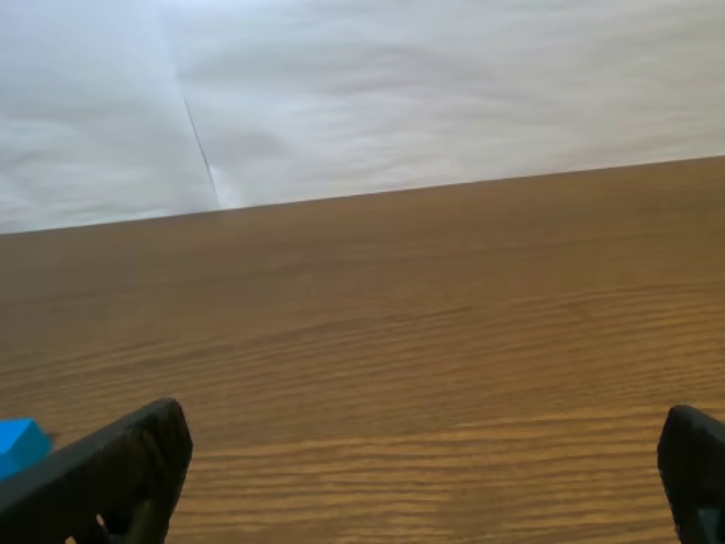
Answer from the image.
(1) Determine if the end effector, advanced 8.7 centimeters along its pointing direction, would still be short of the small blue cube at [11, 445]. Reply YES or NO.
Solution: YES.
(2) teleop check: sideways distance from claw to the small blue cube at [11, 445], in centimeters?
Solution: 25.3 left
